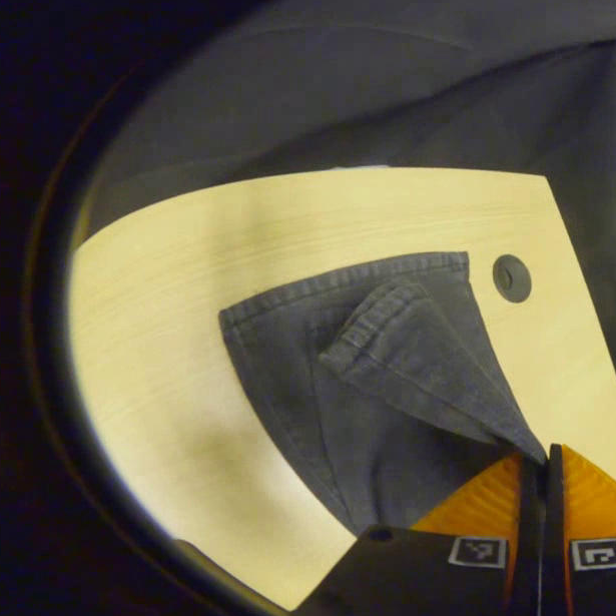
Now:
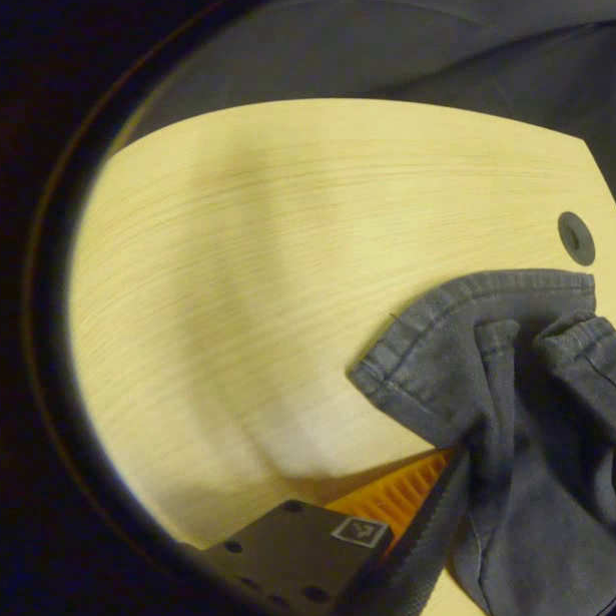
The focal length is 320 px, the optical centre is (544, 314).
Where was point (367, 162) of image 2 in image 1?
[326, 238]
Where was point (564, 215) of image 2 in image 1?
[502, 259]
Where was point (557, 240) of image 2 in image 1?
[489, 283]
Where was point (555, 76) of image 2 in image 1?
[541, 103]
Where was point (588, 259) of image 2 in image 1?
[520, 297]
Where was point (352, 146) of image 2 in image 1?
[315, 225]
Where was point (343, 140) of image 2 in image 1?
[308, 220]
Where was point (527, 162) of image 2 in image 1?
[470, 214]
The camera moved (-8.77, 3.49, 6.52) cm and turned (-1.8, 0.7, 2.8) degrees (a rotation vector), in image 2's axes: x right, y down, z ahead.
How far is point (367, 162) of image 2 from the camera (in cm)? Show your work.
Same point in image 1: (326, 238)
Lens distortion: too large to triangulate
Depth ≈ 15.9 cm
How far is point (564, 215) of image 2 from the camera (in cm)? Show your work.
Same point in image 1: (502, 259)
Lens distortion: too large to triangulate
Depth ≈ 34.1 cm
